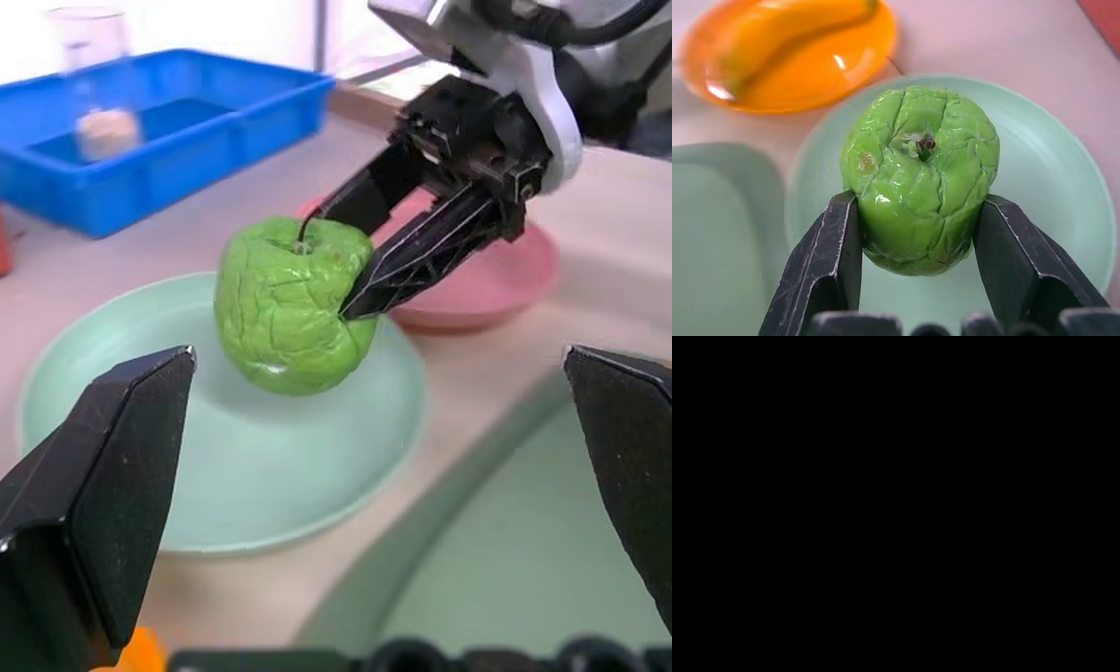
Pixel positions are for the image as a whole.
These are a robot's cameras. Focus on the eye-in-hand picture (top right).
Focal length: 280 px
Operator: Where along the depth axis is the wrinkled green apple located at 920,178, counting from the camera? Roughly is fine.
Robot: around 8 centimeters
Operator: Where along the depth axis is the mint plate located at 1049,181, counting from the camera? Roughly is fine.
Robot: around 19 centimeters
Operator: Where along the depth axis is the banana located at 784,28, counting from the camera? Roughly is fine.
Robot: around 25 centimeters
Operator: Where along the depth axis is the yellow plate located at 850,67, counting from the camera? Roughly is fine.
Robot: around 25 centimeters
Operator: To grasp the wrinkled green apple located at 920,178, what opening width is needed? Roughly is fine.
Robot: around 5 centimeters
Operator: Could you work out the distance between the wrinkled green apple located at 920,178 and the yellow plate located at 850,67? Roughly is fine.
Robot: around 20 centimeters
